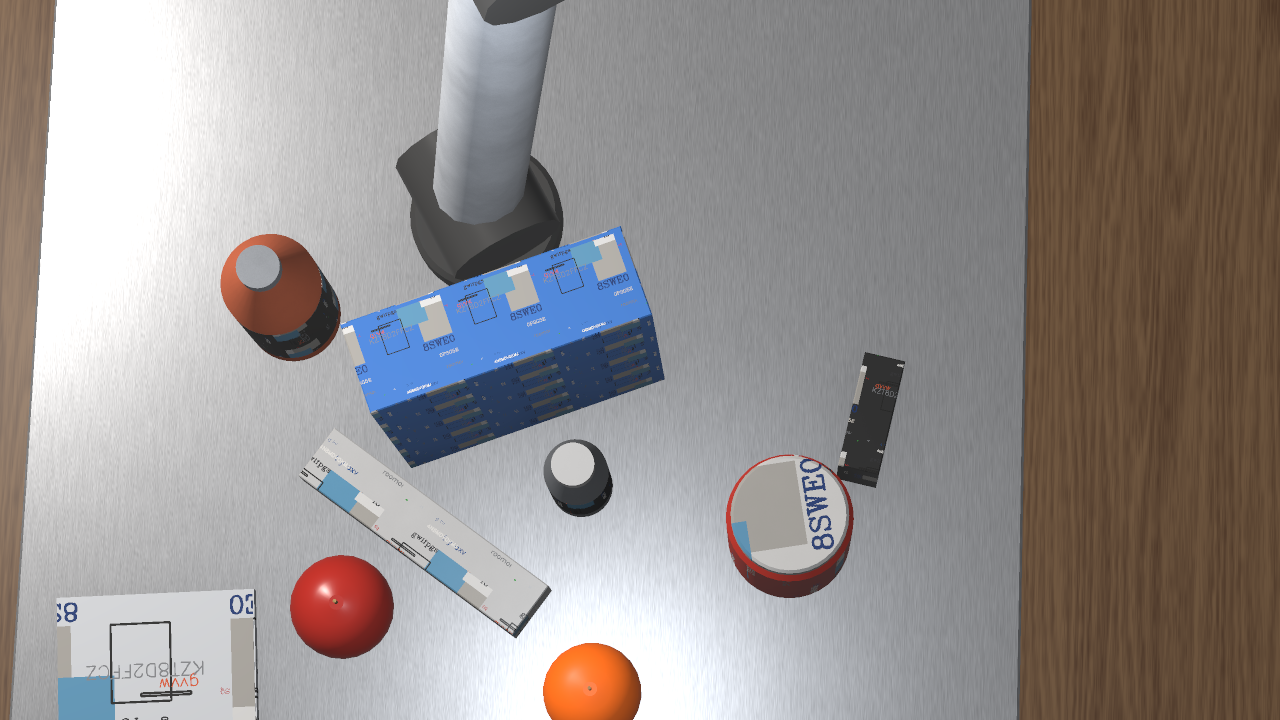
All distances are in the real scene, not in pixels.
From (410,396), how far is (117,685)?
1.261 feet

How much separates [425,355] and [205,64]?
420 mm

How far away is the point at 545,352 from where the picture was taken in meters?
2.32

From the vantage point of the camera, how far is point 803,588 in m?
2.49

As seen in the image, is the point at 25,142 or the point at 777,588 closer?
the point at 777,588

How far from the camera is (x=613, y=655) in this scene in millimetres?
2499

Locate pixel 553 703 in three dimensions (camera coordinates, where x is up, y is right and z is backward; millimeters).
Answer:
(-240, -60, -2493)

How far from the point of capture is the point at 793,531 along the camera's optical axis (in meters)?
2.42

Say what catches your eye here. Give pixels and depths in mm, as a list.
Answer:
- bottle (280, 297): 2443 mm
- jar (789, 525): 2418 mm

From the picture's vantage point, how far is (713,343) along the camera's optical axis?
258.4 cm

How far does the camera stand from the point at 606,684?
8.148 feet

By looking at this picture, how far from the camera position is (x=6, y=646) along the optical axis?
131.26 inches

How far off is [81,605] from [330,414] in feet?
0.74

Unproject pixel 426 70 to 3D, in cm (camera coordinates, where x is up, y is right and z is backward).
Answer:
(21.3, -15.7, -262.6)

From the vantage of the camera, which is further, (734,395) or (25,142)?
(25,142)

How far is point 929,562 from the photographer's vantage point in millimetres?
2552

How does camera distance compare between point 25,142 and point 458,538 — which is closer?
point 458,538

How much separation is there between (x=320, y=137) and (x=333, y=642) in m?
0.38
